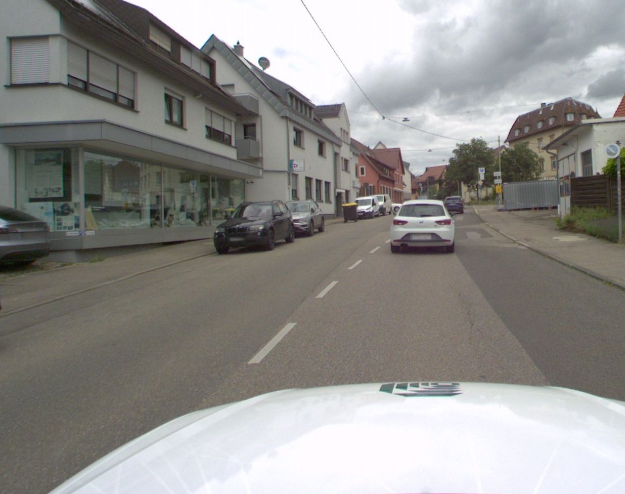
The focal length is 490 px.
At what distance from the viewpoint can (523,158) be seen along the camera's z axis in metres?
64.0

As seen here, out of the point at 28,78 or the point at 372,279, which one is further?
the point at 28,78

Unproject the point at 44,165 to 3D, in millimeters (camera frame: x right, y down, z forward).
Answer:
(-7565, -2455, 16117)

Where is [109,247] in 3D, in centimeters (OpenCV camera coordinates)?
(-606, -7, 1703)

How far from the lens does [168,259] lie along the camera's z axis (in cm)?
1535

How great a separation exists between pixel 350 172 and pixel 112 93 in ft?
108

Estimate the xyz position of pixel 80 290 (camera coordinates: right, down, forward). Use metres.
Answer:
(-4.47, 0.79, 11.16)

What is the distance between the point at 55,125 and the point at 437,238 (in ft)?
35.8

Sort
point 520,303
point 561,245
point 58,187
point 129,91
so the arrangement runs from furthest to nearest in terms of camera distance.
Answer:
1. point 129,91
2. point 58,187
3. point 561,245
4. point 520,303

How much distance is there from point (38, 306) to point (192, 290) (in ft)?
8.30

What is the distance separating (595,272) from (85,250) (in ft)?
45.5

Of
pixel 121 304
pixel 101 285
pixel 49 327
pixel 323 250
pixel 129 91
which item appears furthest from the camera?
pixel 129 91

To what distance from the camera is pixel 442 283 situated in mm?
8297

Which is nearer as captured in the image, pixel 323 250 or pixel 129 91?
pixel 323 250

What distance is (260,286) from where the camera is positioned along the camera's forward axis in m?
9.49

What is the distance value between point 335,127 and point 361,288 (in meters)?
38.9

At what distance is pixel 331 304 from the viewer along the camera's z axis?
24.0 feet

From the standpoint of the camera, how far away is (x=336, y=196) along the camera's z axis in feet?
143

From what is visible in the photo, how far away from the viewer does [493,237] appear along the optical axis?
17086 mm

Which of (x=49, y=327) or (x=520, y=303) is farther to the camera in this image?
(x=49, y=327)

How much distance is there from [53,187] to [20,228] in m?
2.75

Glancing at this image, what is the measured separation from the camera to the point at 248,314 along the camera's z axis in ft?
23.3

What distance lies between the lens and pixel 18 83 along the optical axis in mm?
15555
